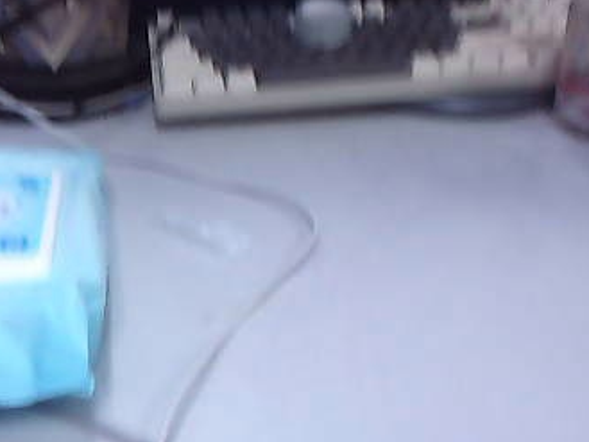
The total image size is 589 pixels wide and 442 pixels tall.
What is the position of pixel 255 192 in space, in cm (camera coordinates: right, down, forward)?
(-2.5, -1.8, 52.1)

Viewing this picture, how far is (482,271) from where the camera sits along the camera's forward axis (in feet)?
1.447

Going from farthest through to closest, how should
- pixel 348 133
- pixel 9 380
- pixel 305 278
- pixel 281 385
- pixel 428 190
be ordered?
1. pixel 348 133
2. pixel 428 190
3. pixel 305 278
4. pixel 281 385
5. pixel 9 380

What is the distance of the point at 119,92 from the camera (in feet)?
2.087

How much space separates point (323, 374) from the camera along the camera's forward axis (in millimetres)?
364

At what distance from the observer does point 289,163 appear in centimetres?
55.9

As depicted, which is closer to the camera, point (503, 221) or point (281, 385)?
point (281, 385)

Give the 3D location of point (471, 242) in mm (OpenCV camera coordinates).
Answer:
(101, 12, 468)

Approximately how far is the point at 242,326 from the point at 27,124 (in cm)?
31.0

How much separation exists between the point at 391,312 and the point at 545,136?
25.7cm

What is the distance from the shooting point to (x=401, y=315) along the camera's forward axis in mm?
405

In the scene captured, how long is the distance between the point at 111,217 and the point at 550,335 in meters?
0.259

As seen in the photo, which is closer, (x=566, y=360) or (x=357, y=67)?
(x=566, y=360)

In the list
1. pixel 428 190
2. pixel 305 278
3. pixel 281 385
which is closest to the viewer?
pixel 281 385

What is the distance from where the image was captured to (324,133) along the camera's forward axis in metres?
0.603

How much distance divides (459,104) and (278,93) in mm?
142

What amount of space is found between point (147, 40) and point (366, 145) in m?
0.214

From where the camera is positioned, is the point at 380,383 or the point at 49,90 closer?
the point at 380,383

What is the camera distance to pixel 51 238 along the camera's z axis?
371mm

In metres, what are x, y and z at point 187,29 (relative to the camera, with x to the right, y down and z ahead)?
(-0.088, -0.158, 0.666)

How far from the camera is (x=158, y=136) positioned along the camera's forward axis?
59.6 centimetres

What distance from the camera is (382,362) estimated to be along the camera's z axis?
37.2 cm

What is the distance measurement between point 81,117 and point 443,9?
31.8 centimetres
